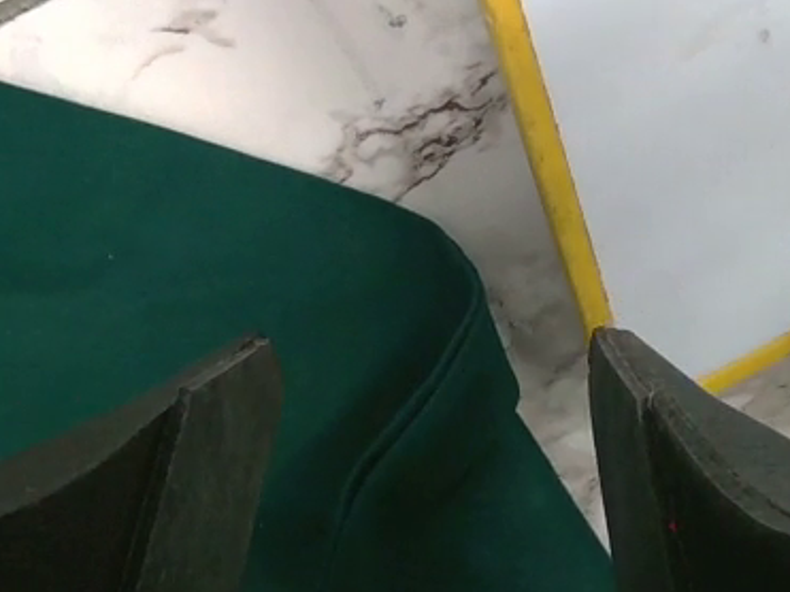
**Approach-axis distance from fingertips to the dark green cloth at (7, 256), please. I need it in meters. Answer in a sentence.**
Projected onto the approach axis, the distance from the fingertips to the dark green cloth at (7, 256) comes to 0.040m.

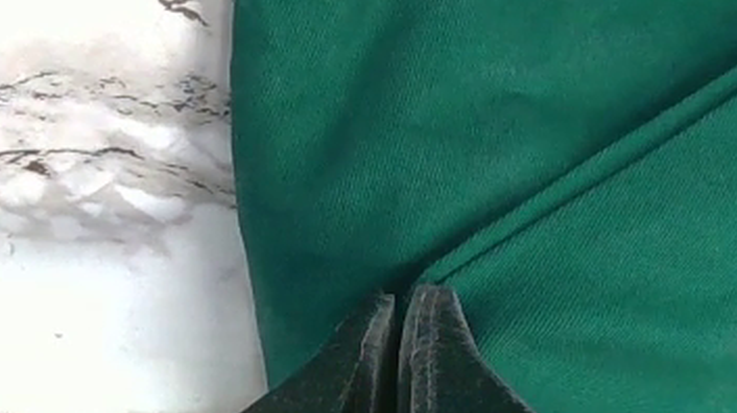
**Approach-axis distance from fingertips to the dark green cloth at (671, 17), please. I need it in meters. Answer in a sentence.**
Projected onto the approach axis, the distance from the fingertips to the dark green cloth at (671, 17) comes to 0.081m.

